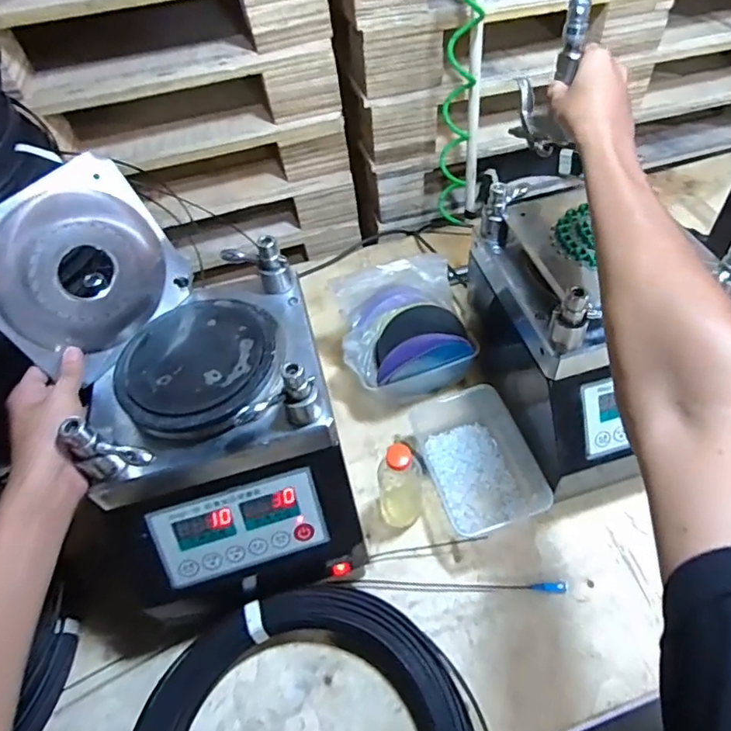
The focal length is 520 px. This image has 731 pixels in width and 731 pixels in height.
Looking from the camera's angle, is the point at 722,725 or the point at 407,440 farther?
the point at 407,440

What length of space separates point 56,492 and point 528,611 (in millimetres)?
484

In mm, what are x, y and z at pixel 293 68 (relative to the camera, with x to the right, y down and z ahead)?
(-115, -484, 804)

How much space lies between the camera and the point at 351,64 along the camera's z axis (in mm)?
911

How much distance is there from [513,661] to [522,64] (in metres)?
0.93

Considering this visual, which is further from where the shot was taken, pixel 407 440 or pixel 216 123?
pixel 216 123

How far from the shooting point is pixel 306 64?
80.5 centimetres

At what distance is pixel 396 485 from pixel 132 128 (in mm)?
772

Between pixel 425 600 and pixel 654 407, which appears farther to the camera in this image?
pixel 425 600

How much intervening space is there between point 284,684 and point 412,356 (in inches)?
15.03

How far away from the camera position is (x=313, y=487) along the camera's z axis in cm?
52.1

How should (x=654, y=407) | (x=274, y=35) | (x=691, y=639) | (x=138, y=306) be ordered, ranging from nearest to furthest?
(x=691, y=639), (x=654, y=407), (x=138, y=306), (x=274, y=35)

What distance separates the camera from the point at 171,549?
1.712ft

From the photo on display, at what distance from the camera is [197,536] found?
0.52m

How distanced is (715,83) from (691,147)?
0.466 ft

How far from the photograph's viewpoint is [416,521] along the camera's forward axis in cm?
66.3

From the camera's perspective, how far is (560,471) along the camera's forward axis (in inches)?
22.36

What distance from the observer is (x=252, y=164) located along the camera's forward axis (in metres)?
0.99

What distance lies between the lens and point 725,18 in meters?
0.96

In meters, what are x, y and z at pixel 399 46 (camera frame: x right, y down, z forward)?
(0.057, -0.531, 0.807)

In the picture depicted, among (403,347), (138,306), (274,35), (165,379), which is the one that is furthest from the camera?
(274,35)

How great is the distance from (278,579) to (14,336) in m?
0.35

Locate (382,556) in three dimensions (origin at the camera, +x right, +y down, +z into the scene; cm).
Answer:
(2.4, 22.2, 64.2)
